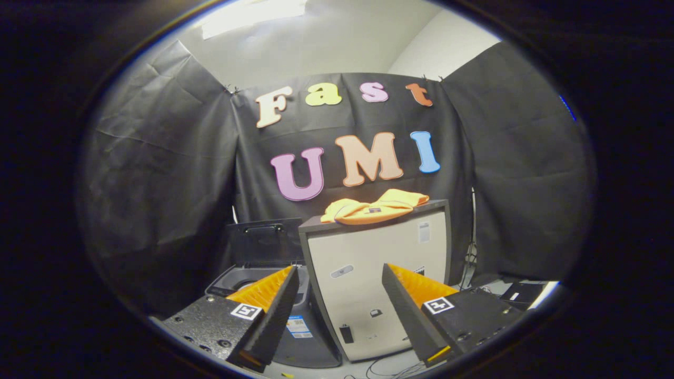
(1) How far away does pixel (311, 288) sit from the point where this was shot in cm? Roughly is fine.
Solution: 45
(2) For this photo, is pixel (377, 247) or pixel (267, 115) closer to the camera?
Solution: pixel (377, 247)
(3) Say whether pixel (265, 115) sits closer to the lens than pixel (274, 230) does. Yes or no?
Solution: no
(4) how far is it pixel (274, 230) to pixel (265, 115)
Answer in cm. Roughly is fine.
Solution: 79
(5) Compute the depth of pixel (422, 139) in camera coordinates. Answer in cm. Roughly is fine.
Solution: 88
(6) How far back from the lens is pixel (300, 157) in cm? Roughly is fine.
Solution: 88
